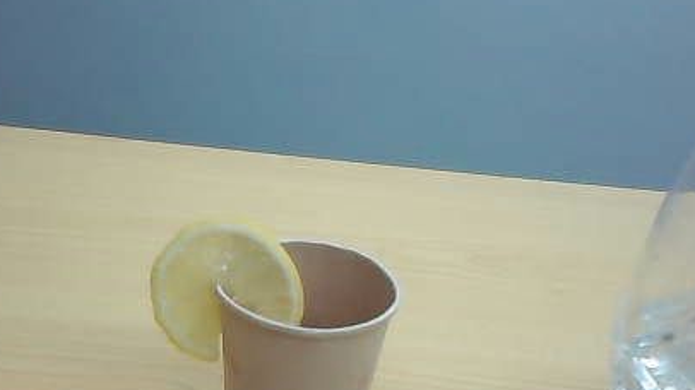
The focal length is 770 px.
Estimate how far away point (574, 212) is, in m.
0.684
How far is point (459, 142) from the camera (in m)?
0.744
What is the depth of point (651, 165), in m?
0.762
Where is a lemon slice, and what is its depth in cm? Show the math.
Location: (223, 277)
Edge pixels: (154, 315), (288, 254)
Apparent size = √((288 - 154)² + (315 - 254)²) = 147 px
True size ≈ 5.7 cm
Depth = focal length × true size / apparent size = 770 × 5.7 / 147 = 29.9 cm
